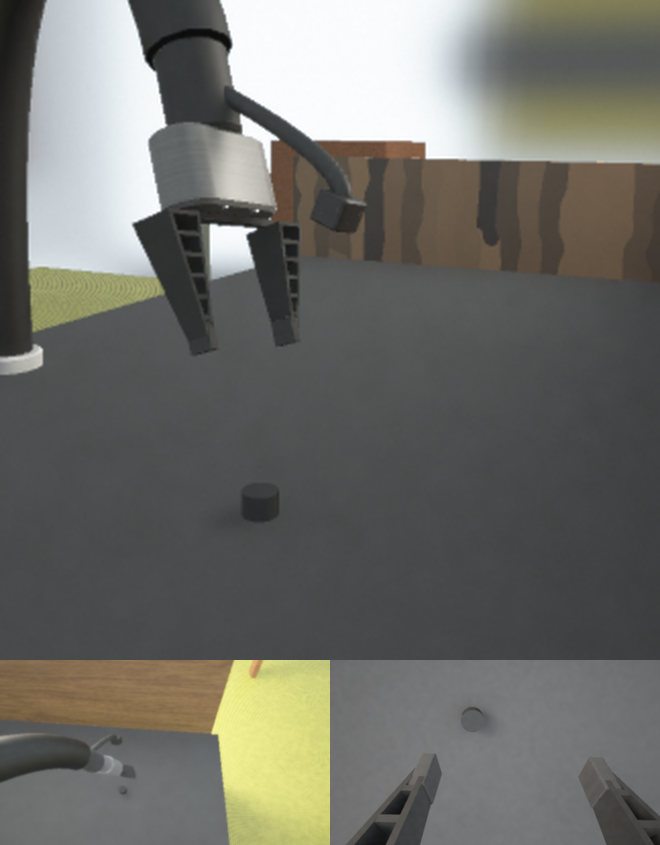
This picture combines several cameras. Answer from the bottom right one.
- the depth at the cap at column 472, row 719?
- 220 millimetres, roughly.
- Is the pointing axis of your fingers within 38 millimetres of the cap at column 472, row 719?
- No.
